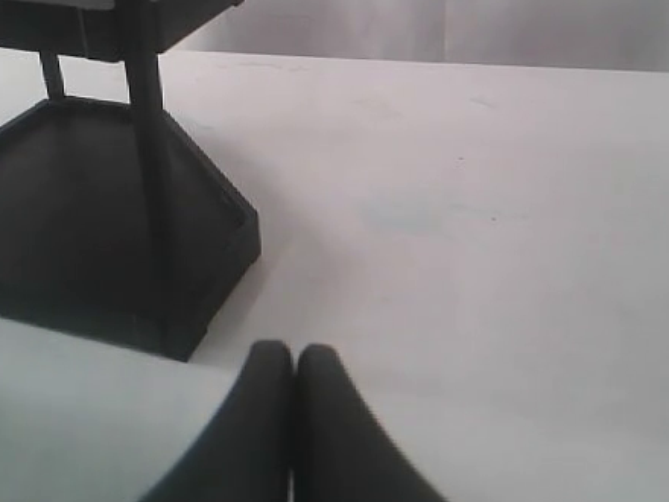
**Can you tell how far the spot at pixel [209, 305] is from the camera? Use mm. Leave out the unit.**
388

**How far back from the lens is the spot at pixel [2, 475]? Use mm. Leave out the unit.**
332

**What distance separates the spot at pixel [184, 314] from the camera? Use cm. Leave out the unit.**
36.4

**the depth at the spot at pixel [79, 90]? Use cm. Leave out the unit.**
61.2

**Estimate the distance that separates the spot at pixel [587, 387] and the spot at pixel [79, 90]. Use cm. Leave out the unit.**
45.9

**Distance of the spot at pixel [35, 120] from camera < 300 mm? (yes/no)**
No.

